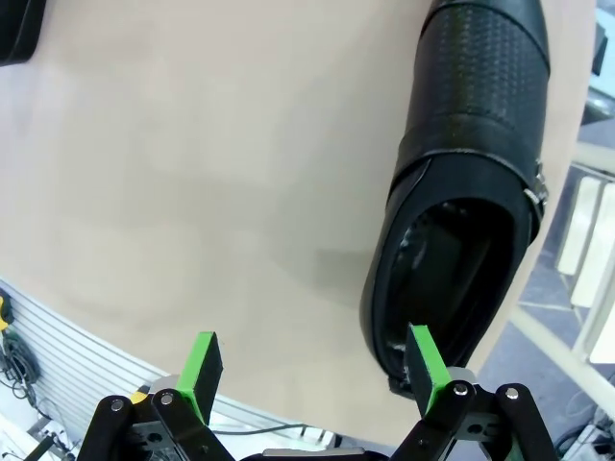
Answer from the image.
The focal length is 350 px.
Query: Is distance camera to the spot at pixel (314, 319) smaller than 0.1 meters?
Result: No
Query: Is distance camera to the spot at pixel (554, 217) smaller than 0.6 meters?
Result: No
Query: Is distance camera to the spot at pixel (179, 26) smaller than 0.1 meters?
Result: No
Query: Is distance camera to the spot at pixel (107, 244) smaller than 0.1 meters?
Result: No
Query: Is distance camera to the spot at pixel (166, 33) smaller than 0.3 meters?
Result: Yes
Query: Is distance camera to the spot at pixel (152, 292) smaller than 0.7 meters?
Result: Yes
